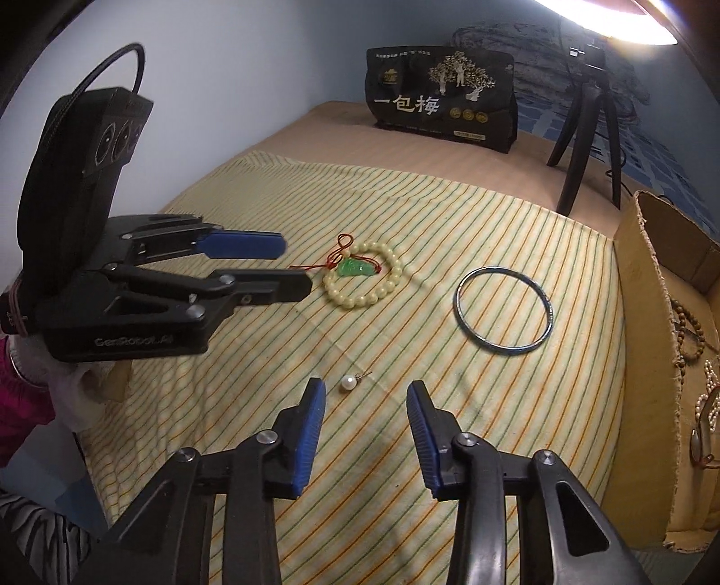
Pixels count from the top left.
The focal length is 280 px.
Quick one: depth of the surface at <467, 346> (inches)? ~6.1 in.
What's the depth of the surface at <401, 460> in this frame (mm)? ~125 mm.
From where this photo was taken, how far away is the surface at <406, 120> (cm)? ~35.2 cm.
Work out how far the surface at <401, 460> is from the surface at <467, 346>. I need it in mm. ~75 mm.
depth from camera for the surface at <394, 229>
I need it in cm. ~22.6 cm.
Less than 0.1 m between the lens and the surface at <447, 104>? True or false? False.
